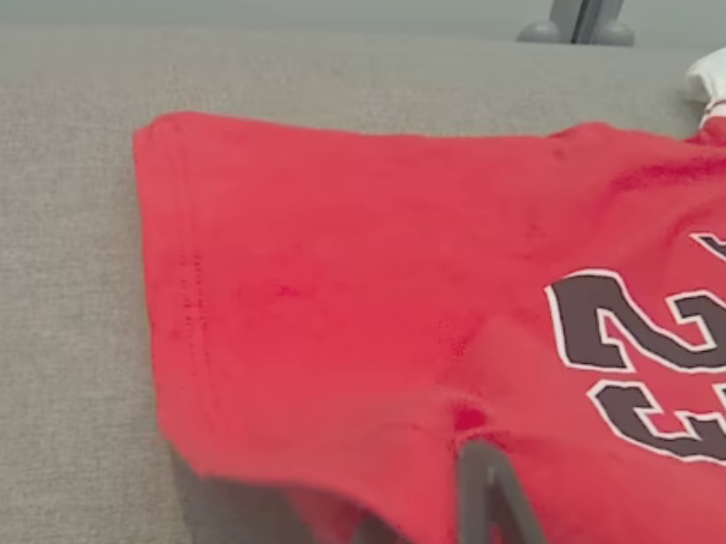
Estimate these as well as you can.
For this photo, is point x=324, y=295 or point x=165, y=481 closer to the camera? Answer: Depth-wise, of point x=324, y=295 and point x=165, y=481, the nearer is point x=165, y=481.
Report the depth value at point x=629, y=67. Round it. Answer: Judging by eye, point x=629, y=67 is 48 cm from the camera.
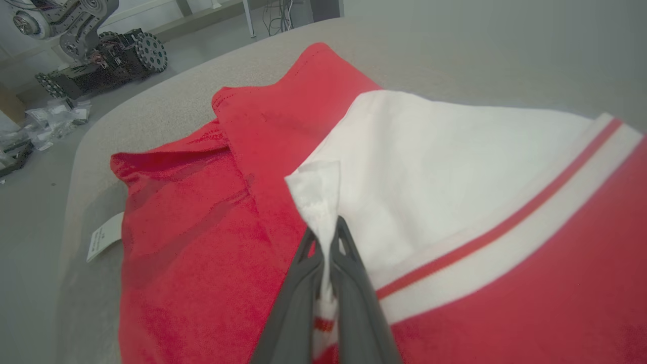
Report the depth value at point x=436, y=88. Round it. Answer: Judging by eye, point x=436, y=88 is 23 cm from the camera.
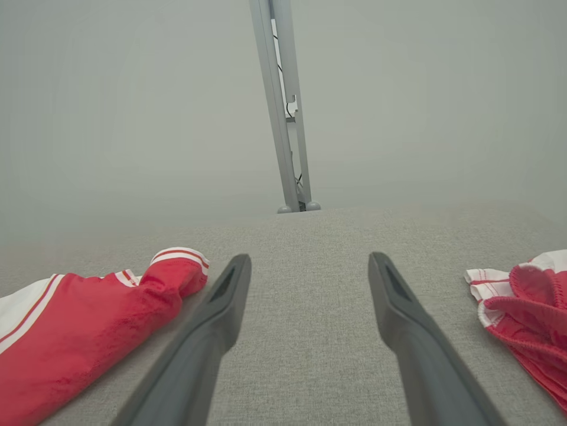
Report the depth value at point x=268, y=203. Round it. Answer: Judging by eye, point x=268, y=203 is 79 cm from the camera.
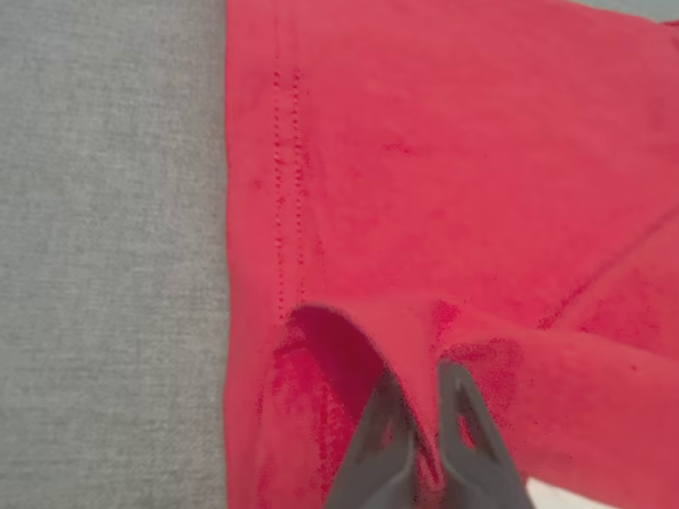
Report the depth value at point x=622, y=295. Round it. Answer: Judging by eye, point x=622, y=295 is 14 cm from the camera.
